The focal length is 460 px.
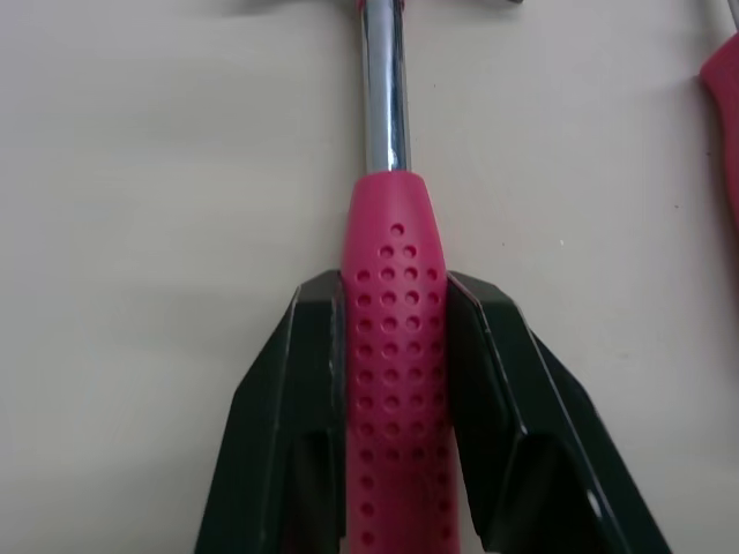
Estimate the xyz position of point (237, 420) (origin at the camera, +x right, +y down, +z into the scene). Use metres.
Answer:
(-0.018, 0.019, 0.059)

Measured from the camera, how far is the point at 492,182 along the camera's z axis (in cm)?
11.6

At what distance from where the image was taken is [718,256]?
0.111 meters

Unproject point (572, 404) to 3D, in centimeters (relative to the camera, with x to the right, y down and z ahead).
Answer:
(2.7, 1.7, 6.0)

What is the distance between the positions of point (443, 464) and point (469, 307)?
0.030m

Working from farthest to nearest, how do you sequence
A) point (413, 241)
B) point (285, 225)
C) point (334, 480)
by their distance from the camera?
point (285, 225), point (413, 241), point (334, 480)

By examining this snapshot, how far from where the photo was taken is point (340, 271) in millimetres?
91

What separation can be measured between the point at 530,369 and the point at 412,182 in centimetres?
4.6

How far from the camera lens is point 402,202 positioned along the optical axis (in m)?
0.089

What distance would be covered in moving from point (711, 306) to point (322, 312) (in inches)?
3.83

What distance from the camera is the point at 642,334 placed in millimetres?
105

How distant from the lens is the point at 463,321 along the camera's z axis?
0.073 metres

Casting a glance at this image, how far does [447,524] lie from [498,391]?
0.115ft

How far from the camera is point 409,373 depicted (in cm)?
8.0

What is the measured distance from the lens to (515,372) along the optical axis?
0.201 feet

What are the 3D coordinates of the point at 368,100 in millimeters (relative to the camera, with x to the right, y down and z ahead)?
(-1, -40, 102)

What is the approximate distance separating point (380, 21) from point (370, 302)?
6.8cm

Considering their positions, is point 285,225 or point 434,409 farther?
point 285,225

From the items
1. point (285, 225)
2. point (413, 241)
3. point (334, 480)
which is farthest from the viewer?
point (285, 225)

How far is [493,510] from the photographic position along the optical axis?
0.063m

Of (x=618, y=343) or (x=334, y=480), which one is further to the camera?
(x=618, y=343)

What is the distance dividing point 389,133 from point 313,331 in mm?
52

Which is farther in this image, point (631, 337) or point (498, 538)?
point (631, 337)
